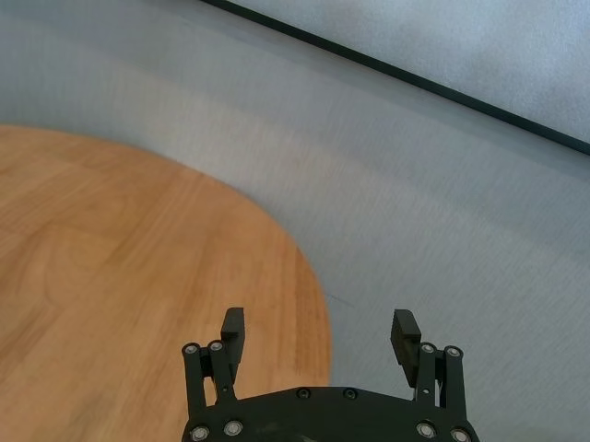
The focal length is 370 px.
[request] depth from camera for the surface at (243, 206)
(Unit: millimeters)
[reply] Roughly 545 mm.
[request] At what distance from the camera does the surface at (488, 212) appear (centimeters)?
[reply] It's about 50.2 cm away.
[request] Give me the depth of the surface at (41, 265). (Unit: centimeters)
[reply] I'd say 32.3 cm.
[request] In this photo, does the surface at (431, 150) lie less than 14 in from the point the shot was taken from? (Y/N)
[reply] N
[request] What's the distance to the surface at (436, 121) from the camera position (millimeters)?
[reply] Its depth is about 472 mm.
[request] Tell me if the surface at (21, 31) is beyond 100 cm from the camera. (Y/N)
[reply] N
